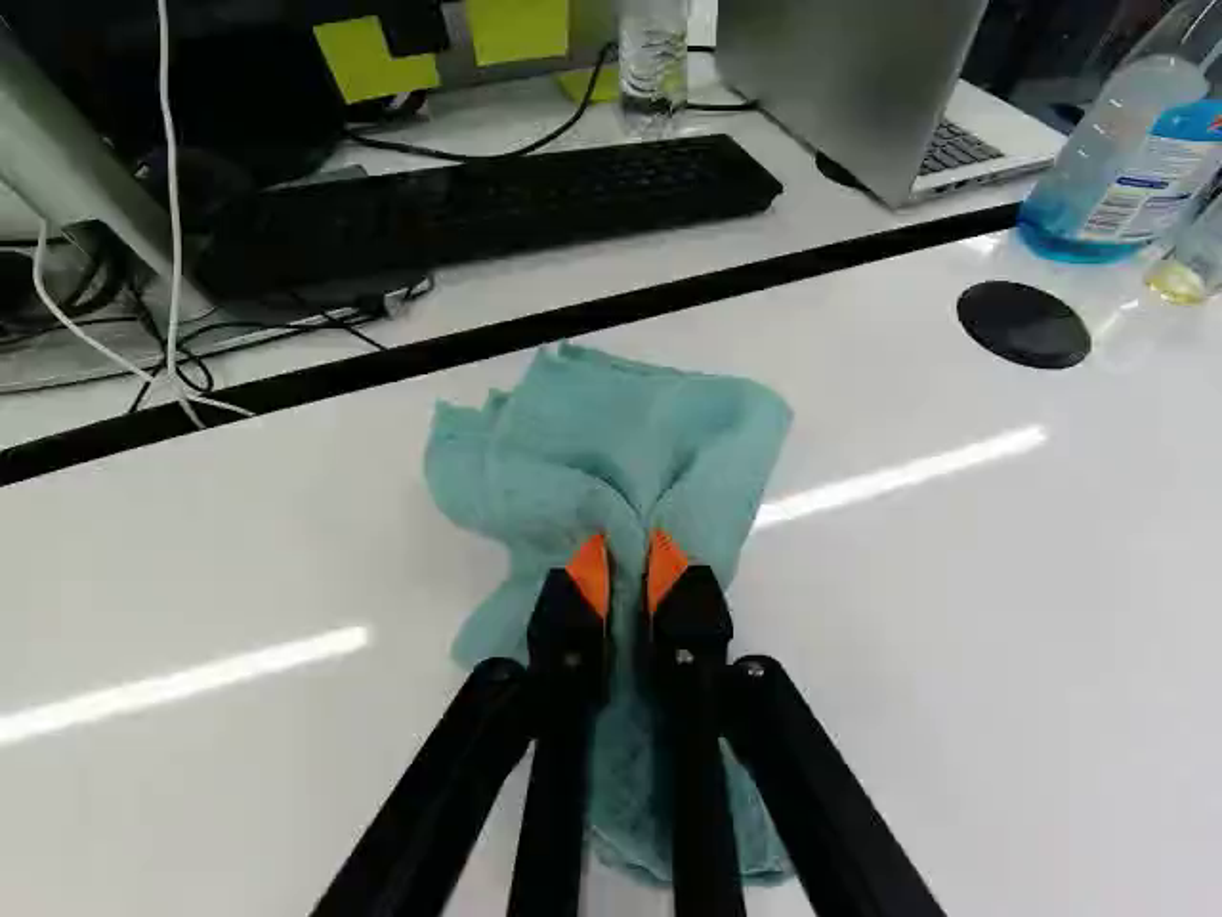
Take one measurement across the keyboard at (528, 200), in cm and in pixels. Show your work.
Physical span ~ 43.9 cm
Edge pixels: (197, 257), (758, 162)
Span in pixels = sqrt((758 - 197)**2 + (257 - 162)**2) = 569 px
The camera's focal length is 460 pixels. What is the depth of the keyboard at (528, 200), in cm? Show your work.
Depth = focal length * physical span / span in pixels = 460 * 43.9 / 569 = 35.5 cm
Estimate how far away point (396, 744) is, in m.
0.197
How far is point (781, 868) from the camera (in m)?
0.154
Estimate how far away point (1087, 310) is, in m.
0.333
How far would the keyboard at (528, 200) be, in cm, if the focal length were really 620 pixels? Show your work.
Depth = focal length * physical span / span in pixels = 620 * 43.9 / 569 = 47.8 cm
